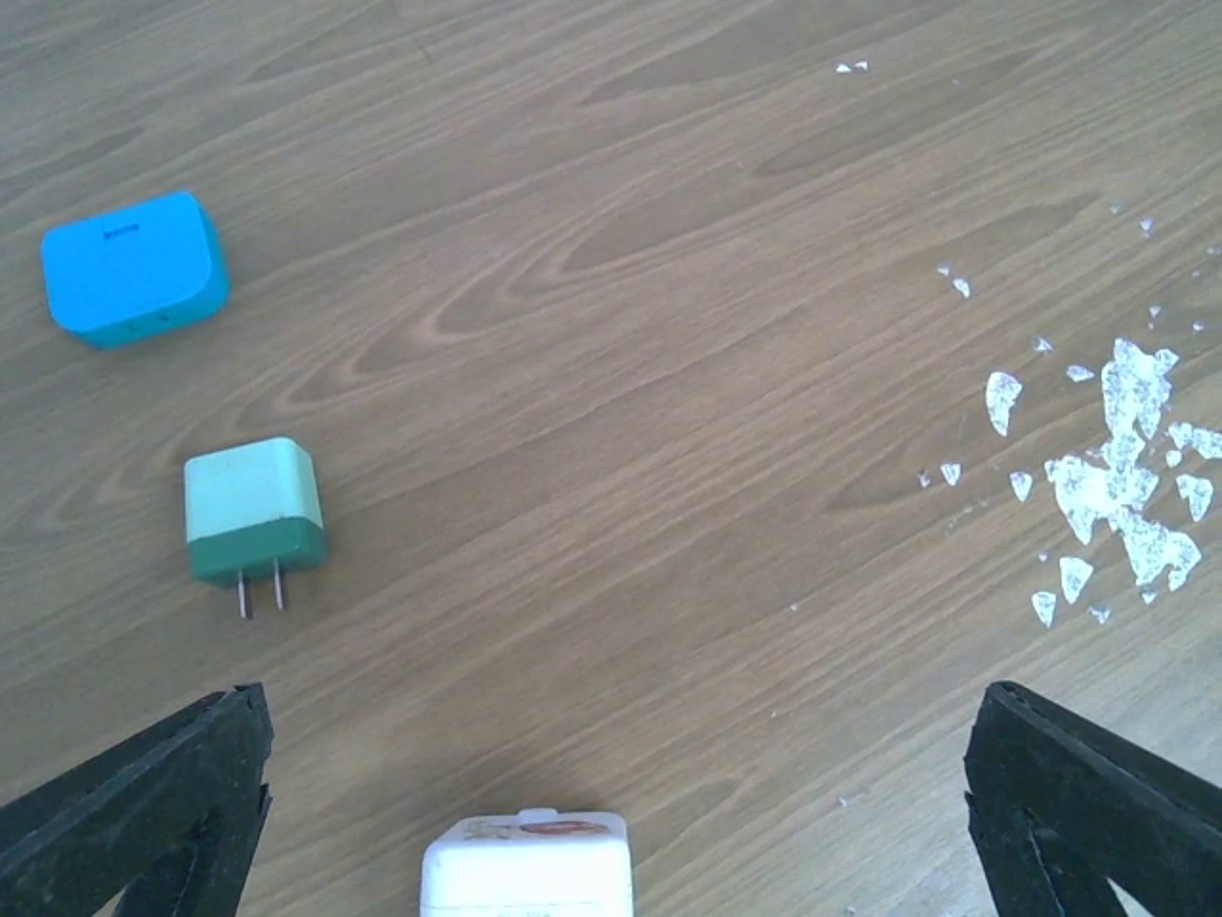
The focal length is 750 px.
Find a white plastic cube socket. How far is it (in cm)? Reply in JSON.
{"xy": [537, 860], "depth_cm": 19.6}
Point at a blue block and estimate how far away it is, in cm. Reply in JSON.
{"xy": [134, 272], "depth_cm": 29.8}
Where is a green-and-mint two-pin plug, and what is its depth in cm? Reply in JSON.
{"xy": [252, 495], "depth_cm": 26.0}
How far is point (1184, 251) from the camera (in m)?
0.321
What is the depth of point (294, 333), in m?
0.309
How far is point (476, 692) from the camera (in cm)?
26.5
